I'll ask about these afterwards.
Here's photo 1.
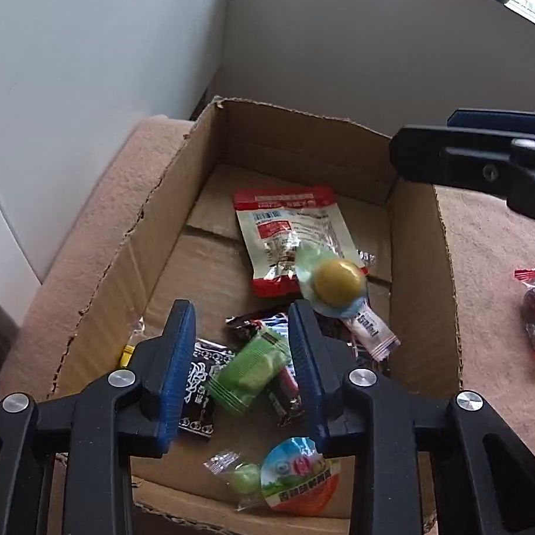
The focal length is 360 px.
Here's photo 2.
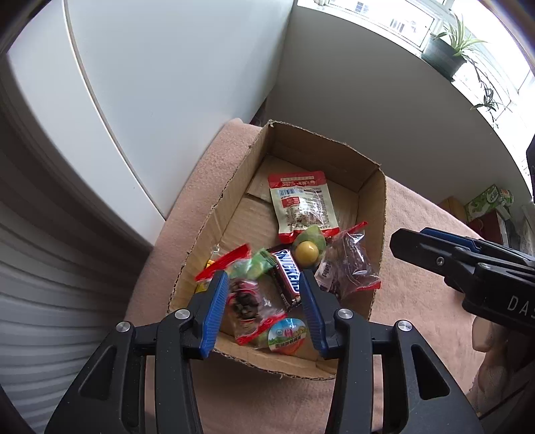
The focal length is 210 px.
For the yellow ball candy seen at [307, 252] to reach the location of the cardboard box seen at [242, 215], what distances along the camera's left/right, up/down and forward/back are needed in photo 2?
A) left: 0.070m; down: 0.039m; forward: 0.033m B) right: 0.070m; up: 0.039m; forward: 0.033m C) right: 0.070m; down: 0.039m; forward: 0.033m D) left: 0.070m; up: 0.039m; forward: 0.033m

D

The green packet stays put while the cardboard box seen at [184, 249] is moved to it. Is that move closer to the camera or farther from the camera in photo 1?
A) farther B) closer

B

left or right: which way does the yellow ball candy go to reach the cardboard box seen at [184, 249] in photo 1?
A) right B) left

B

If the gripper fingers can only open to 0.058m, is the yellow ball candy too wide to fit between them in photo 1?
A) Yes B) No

B

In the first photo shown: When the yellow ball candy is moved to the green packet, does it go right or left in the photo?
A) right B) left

B

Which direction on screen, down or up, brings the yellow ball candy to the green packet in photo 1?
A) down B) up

A

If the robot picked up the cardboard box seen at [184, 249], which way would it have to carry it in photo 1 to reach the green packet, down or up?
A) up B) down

B

